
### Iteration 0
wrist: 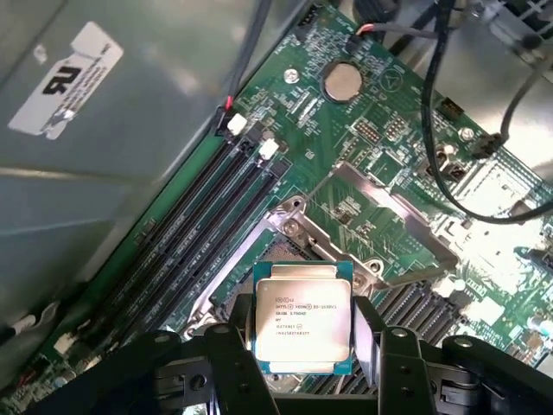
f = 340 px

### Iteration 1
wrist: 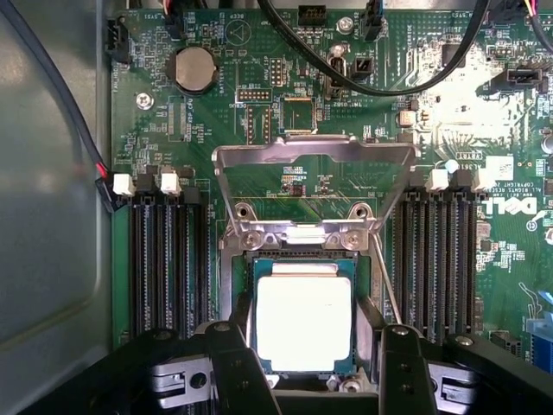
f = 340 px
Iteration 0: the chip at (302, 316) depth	13.8cm
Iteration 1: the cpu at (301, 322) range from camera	14.5cm
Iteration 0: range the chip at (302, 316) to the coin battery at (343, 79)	12.5cm
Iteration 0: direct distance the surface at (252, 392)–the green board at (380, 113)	16.2cm
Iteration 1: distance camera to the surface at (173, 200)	15.1cm
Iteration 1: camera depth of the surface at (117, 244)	16.2cm
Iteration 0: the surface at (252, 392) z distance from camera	7.4cm
